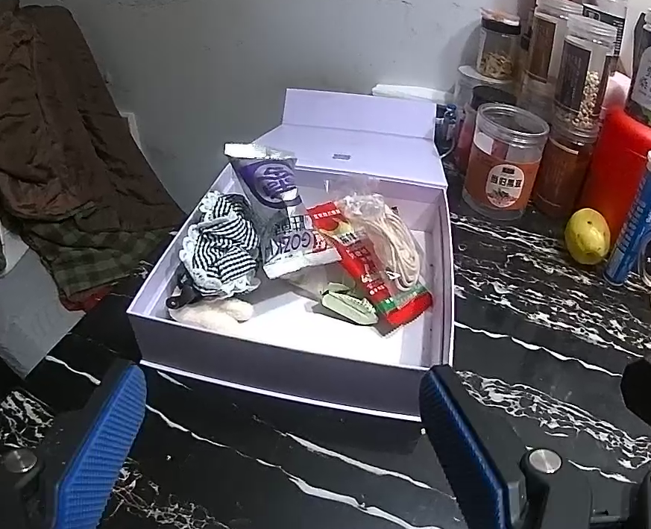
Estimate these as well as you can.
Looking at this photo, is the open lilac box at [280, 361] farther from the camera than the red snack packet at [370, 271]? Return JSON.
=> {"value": false}
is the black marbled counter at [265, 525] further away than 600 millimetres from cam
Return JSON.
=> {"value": false}
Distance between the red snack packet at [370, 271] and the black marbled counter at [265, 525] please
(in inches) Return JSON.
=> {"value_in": 8.3}
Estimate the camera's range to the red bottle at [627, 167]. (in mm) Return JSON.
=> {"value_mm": 394}
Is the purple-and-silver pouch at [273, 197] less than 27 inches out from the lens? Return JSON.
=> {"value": true}
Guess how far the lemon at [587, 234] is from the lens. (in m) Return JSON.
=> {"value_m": 0.416}
